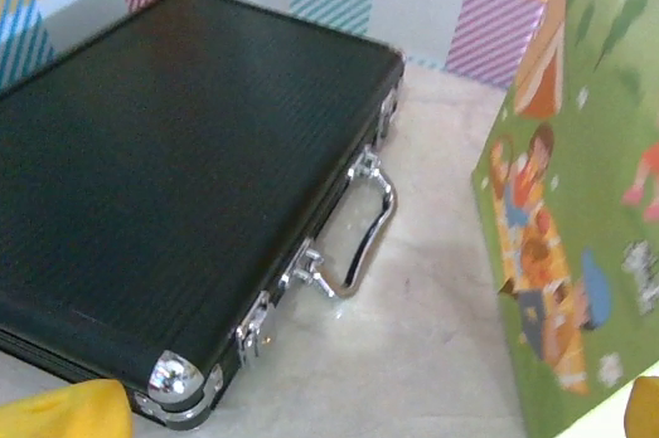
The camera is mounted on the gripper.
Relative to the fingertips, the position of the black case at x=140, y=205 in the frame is higher.
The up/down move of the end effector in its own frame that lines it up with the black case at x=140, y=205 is 2.8 cm down.
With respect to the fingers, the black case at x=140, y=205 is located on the left.
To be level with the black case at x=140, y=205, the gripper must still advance 15.2 cm.
